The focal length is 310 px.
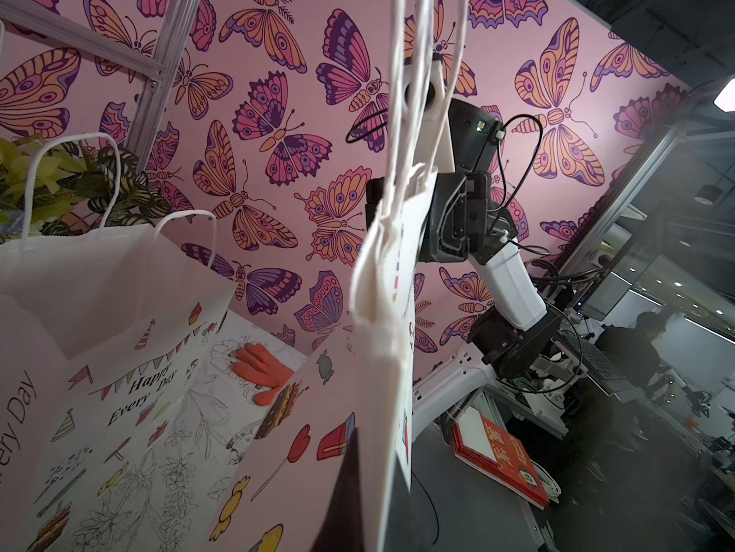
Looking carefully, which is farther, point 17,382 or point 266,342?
point 266,342

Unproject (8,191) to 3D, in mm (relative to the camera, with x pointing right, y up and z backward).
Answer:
(-432, 96, -376)

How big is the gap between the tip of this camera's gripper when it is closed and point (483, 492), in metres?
0.819

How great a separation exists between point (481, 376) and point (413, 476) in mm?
314

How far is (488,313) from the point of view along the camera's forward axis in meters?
0.519

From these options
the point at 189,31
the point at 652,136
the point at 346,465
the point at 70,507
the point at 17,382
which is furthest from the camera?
the point at 189,31

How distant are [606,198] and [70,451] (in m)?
0.917

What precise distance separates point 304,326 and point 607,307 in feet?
2.301

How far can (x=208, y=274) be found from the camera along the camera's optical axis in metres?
0.397

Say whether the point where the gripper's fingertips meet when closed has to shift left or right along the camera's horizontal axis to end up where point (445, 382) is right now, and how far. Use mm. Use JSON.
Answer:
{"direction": "right", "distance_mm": 125}

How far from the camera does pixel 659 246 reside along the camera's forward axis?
1.977 ft

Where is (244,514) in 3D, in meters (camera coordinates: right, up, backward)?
(-0.057, -0.104, -0.147)

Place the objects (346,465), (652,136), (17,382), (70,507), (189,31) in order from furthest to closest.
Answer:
1. (189,31)
2. (652,136)
3. (70,507)
4. (17,382)
5. (346,465)

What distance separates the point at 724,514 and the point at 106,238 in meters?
2.934

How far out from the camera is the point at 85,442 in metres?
0.283

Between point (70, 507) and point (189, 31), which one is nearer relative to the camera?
point (70, 507)

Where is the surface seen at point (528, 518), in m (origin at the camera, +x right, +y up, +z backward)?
(0.383, -0.538, -0.737)

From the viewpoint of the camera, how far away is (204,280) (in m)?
0.396

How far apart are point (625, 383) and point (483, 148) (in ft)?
2.361

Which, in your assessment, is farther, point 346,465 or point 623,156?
point 623,156

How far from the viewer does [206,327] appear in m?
0.393

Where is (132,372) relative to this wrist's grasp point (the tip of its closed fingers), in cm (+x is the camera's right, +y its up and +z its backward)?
(-22.7, -3.8, -20.6)

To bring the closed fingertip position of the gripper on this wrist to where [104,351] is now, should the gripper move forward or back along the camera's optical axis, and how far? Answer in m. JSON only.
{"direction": "forward", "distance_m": 0.154}

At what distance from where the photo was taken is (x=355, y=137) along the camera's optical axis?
68.4 cm

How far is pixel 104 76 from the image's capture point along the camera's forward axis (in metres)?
0.590

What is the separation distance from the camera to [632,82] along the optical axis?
601mm

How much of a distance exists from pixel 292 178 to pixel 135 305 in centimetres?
42.5
